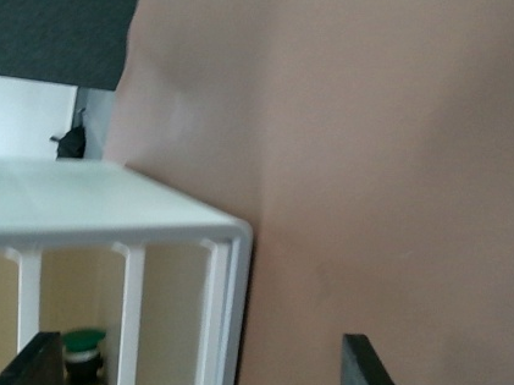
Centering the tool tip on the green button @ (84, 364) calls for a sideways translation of 113 mm to the left.
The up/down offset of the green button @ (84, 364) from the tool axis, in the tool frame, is 111 mm down.
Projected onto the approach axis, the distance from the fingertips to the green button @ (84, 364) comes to 220 mm.
